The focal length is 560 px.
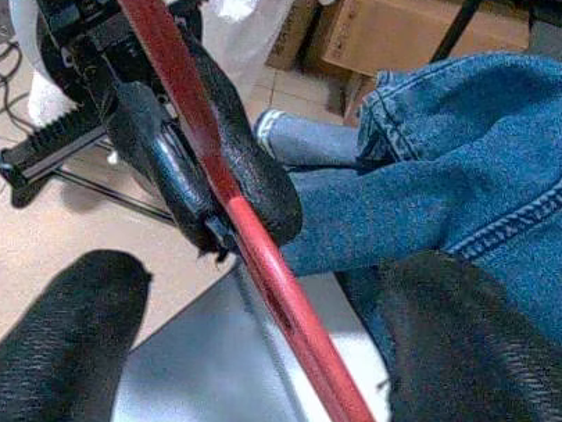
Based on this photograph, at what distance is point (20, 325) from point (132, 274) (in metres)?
0.027

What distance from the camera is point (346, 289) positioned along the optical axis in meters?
0.302

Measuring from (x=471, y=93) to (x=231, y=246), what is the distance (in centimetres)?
23.3

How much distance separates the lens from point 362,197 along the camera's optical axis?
253 millimetres

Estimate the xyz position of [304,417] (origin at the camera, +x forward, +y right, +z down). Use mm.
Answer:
(250, 10, 93)

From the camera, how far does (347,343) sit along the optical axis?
0.933ft

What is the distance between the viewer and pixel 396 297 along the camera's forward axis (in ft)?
0.332

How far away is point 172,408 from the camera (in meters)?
0.235

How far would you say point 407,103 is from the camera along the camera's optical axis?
312mm

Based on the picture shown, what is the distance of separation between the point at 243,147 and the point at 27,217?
1.162m

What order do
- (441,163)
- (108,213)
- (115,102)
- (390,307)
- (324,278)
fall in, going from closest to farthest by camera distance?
(390,307) < (115,102) < (441,163) < (324,278) < (108,213)

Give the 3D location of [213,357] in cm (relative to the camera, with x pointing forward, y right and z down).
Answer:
(25.9, -3.2, 6.9)

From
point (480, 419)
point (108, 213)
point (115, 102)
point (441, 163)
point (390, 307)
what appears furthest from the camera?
point (108, 213)

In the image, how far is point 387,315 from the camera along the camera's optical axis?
106mm

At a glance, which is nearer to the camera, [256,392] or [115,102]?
[115,102]

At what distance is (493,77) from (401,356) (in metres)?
0.236

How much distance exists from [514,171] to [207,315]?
0.153 meters

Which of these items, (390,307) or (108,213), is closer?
(390,307)

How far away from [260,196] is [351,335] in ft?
0.630

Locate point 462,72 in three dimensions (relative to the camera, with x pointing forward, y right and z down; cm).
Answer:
(30.3, 9.5, -7.2)

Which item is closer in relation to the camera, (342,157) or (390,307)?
(390,307)

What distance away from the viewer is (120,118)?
5.12 inches

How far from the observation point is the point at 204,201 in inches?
4.37
